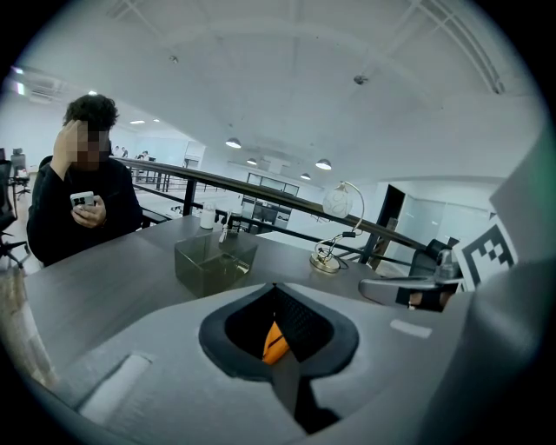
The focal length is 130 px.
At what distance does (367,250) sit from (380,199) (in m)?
3.21

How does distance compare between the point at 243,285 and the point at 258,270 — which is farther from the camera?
the point at 258,270

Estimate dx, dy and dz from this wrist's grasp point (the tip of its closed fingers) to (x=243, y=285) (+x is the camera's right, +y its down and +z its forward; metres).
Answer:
(-0.095, 0.127, 0.227)

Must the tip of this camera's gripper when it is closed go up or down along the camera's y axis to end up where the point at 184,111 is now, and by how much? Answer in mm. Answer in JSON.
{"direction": "up", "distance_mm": 2797}

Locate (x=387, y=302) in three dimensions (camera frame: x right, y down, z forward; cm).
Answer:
(13.1, 9.7, 11.1)

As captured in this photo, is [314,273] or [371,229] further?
[371,229]

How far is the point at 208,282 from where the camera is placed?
245mm

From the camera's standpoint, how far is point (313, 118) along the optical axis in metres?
2.97

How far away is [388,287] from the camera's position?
0.383 feet

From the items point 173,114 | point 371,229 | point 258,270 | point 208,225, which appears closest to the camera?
point 258,270

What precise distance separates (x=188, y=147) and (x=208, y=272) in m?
5.72

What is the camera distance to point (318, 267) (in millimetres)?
560

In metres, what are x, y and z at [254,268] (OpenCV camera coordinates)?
(-0.069, 0.164, 0.434)

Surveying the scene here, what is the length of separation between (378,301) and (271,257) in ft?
1.45

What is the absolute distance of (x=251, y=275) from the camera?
1.274 feet

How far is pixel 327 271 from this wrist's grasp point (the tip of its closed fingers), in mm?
523

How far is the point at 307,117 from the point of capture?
3.00m

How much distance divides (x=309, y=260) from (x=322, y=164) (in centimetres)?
392.6

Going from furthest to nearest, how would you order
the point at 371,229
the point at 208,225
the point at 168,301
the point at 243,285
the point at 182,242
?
the point at 371,229 → the point at 208,225 → the point at 243,285 → the point at 182,242 → the point at 168,301

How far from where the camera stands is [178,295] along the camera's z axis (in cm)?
22.9

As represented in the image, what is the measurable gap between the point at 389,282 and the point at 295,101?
3.89 metres

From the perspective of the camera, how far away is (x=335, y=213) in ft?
1.69

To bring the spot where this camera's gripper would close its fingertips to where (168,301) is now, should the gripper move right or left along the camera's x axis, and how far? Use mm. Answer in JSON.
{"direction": "left", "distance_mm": 231}

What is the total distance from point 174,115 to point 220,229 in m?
3.75

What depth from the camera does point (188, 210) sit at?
2.727 ft

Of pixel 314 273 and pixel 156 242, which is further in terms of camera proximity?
pixel 314 273

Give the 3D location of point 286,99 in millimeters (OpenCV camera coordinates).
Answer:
(273, -2987, 2559)
